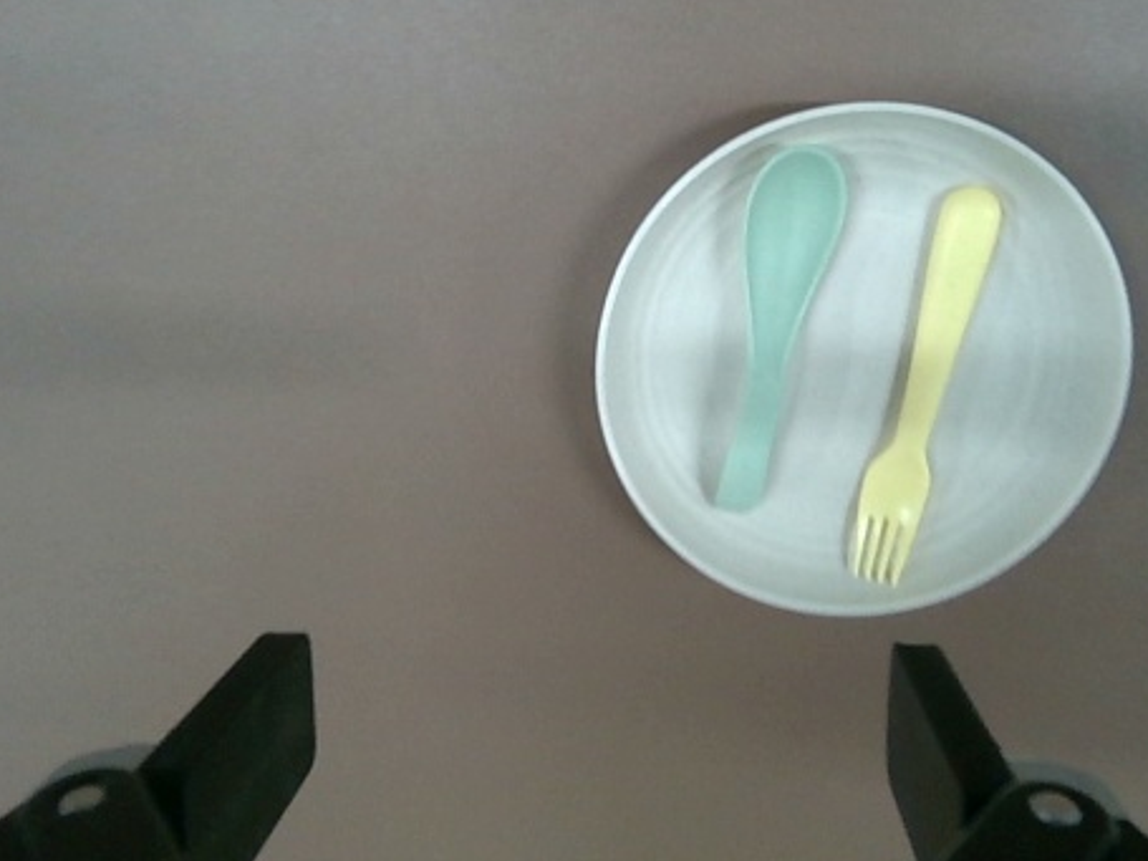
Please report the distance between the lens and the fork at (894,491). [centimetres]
I'd say 39.5 centimetres.
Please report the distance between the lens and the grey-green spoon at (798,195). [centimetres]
I'd say 35.1 centimetres.
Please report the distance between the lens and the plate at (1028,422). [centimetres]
I'd say 38.8 centimetres.
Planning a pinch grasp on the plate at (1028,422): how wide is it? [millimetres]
Probably around 201 millimetres.
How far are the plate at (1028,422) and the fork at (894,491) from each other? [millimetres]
59 millimetres
